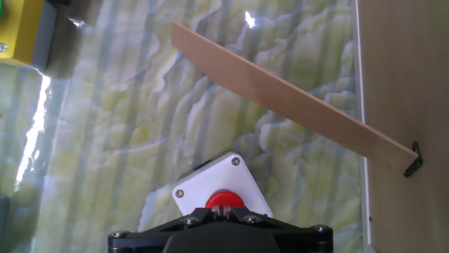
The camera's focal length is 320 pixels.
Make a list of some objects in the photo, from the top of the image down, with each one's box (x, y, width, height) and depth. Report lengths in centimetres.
- yellow box: [0, 0, 56, 69]; 28.8 cm
- brown wooden board: [355, 0, 94, 253]; 22.8 cm
- brown wooden board: [172, 22, 245, 151]; 30.3 cm
- black hinge: [403, 141, 20, 37]; 20.8 cm
- white box with red button: [172, 153, 101, 64]; 28.7 cm

